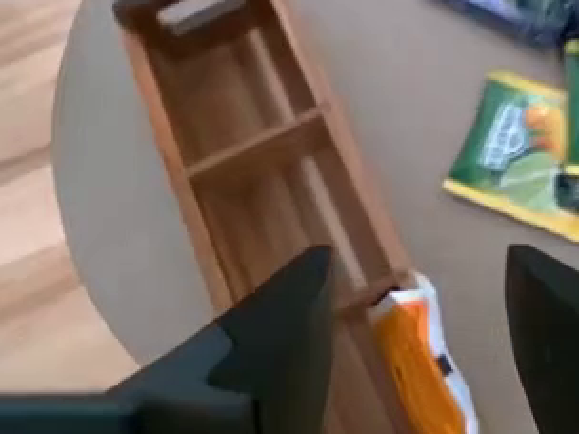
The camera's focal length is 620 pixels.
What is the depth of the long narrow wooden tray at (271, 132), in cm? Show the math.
True size: about 7.7 cm
Opposite edges: (209, 293), (386, 214)
Apparent size = sqrt((386 - 209)^2 + (293 - 214)^2) = 194 px
Distance = focal length * true size / apparent size = 620 * 7.7 / 194 = 24.6 cm
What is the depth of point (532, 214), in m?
0.280
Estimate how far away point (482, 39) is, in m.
0.309
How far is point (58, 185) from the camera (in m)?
0.322
